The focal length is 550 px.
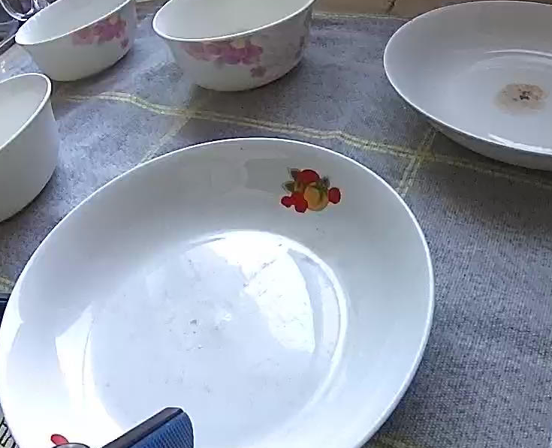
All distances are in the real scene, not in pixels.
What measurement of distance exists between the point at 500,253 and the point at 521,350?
0.052 m

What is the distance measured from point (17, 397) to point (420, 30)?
30.7 centimetres

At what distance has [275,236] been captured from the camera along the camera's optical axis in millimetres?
262

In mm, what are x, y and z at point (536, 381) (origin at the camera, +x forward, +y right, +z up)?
(191, 99, -60)

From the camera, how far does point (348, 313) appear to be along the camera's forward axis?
8.79 inches

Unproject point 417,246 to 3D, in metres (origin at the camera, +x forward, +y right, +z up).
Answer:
(0.208, 0.054, -0.008)

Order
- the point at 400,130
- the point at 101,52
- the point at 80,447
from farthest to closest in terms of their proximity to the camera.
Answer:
the point at 101,52
the point at 400,130
the point at 80,447

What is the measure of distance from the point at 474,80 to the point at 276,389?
0.232m

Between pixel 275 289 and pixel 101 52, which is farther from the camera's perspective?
pixel 101 52

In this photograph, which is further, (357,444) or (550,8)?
(550,8)

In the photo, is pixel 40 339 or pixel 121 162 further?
pixel 121 162

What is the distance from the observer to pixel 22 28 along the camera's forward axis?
42.9cm

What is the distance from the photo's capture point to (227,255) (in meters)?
0.260

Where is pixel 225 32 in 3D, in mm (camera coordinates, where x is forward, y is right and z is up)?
(397, -40, 141)

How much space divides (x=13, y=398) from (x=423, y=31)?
0.310 metres

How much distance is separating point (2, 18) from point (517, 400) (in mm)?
781

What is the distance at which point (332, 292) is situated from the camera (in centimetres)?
23.3

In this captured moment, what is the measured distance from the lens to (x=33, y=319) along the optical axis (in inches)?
9.16

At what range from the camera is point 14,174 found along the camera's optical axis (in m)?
0.298

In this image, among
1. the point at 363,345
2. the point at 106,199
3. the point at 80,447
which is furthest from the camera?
the point at 106,199

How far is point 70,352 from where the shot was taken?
0.232m

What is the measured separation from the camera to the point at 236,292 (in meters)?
0.244

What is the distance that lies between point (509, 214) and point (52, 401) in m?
0.223
